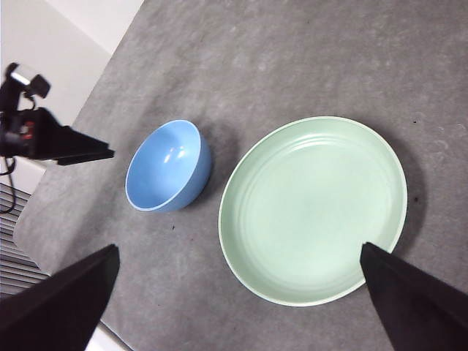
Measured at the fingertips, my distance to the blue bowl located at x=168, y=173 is 388mm.
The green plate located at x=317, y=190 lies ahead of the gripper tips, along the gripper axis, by 214mm.
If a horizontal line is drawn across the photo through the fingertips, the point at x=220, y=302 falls below it.
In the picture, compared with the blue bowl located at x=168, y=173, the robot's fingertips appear lower.
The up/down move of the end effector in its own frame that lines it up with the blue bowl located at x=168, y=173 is 106mm down.
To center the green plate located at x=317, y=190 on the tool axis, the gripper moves 82mm right and 70mm down.
